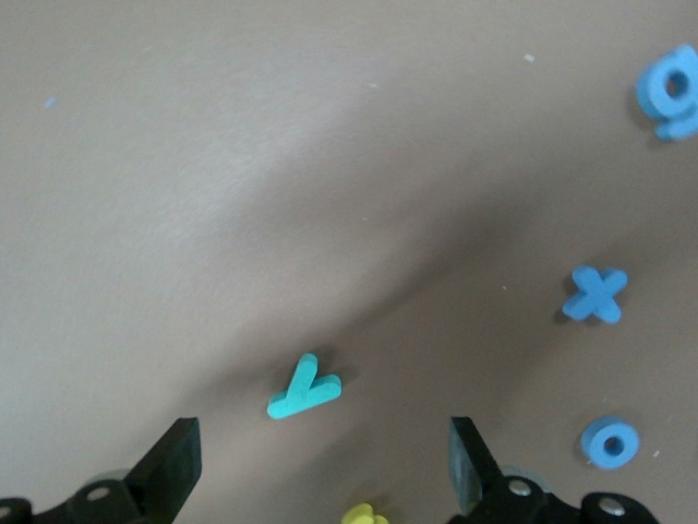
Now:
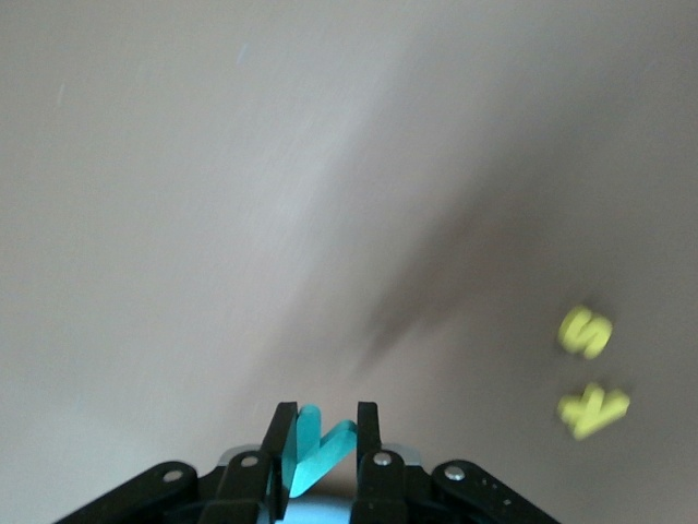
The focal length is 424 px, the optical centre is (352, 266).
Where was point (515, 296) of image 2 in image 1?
[309, 471]
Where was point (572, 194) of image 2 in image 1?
[398, 386]
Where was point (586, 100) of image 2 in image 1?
[439, 297]
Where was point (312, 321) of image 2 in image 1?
[65, 434]
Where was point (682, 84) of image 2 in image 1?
[532, 314]
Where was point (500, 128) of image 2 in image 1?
[343, 294]
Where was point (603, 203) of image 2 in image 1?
[427, 404]
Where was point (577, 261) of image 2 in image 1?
[384, 453]
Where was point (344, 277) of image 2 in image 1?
[119, 397]
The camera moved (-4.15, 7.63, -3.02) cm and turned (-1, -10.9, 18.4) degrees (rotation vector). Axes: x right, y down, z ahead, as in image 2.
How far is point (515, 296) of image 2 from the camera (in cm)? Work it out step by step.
In image 1: (309, 471)
Lens distortion: small
Without the rotation = (309, 471) rotated by (1, 10.9, -18.4) degrees = (455, 455)
Disparity in y = 455 - 296 = 159 px
Pixels from centre = 455 - 266 = 189 px
Depth = (focal length × move down - pixels from centre × move ahead) / disparity = (424 × 7.63 - 189 × (-3.02)) / 159 = (3235.12 - (-570.78)) / 159 = 3805.9 / 159 = 23.9 cm
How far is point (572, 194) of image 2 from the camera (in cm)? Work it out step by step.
In image 1: (398, 386)
Lens distortion: small
Without the rotation = (398, 386) rotated by (1, 10.9, -18.4) degrees = (517, 349)
Disparity in y = 349 - 194 = 155 px
Pixels from centre = 349 - 266 = 83 px
Depth = (focal length × move down - pixels from centre × move ahead) / disparity = (424 × 7.63 - 83 × (-3.02)) / 155 = (3235.12 - (-250.66)) / 155 = 3485.78 / 155 = 22.5 cm
